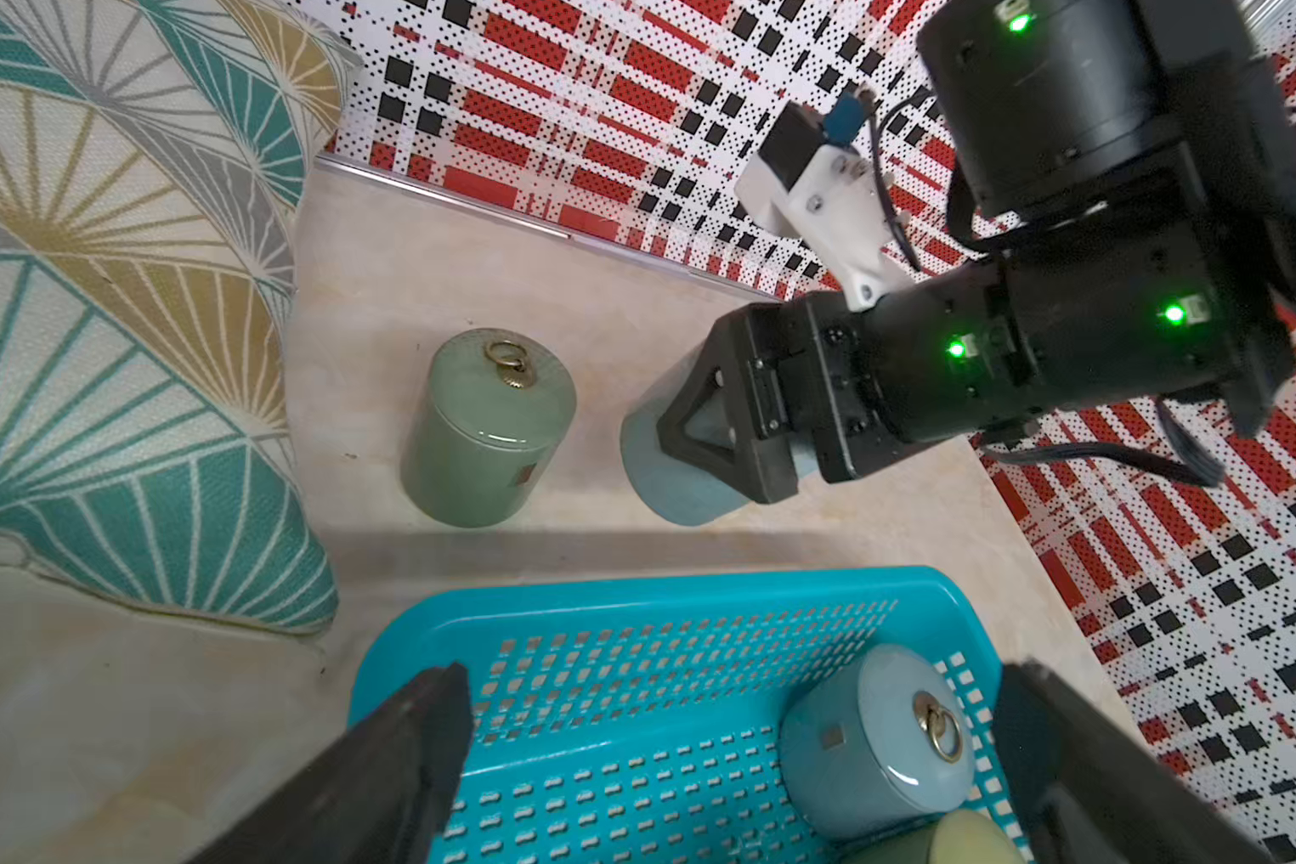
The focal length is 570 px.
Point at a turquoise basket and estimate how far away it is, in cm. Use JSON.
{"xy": [632, 680], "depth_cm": 29.3}
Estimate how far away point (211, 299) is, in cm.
21.9
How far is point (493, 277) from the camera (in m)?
0.498
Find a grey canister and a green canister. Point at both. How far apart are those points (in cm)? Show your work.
Grey canister: at (876, 754), depth ~ 29.7 cm
Green canister: at (496, 401), depth ~ 30.8 cm
Offset across the image ~ 26.4 cm
Depth offset = 30.8 - 29.7 = 1.1 cm
Straight-line distance = sqrt(offset across the image**2 + depth offset**2) = sqrt(26.4**2 + 1.1**2) = 26.4 cm
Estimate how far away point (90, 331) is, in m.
0.178
